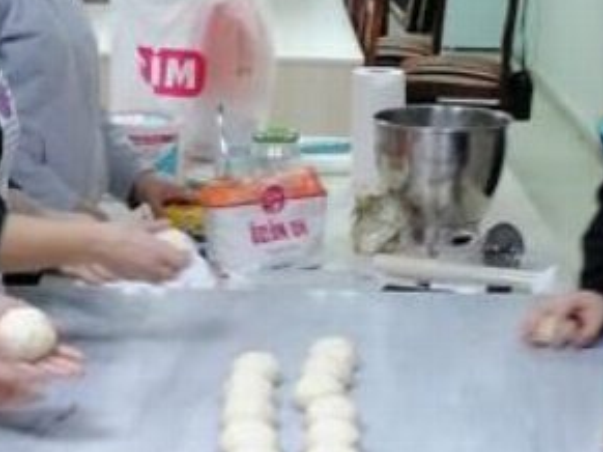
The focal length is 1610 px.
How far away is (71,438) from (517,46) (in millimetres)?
6797

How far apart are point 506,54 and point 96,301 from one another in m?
3.55

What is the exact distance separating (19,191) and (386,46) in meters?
3.76

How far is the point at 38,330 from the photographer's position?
1.60 meters

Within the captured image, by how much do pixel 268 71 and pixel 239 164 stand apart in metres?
0.23

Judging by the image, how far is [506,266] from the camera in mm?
2294

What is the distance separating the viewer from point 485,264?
90.6 inches

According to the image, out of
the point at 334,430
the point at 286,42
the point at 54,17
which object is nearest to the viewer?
the point at 334,430

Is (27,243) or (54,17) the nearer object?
(27,243)

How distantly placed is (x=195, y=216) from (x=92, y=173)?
0.17 metres

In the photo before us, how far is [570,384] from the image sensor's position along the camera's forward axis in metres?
1.72

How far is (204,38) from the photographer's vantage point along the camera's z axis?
9.36 ft

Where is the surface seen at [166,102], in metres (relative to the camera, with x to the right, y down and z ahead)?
(-0.25, -0.23, 2.94)

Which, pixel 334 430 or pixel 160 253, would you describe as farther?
pixel 160 253

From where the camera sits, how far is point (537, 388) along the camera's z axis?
1708mm

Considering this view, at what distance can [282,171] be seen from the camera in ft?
8.60

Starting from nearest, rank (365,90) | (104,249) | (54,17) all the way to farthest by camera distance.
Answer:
(104,249) < (54,17) < (365,90)

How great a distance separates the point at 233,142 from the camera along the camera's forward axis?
9.36 feet

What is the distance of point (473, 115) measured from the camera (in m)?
2.38

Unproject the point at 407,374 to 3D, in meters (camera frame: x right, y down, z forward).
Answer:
(0.11, 0.16, 1.75)

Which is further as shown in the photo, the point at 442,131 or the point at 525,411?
the point at 442,131

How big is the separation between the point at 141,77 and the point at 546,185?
3302 mm

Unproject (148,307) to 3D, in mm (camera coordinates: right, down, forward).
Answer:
(-186, 99, 1954)
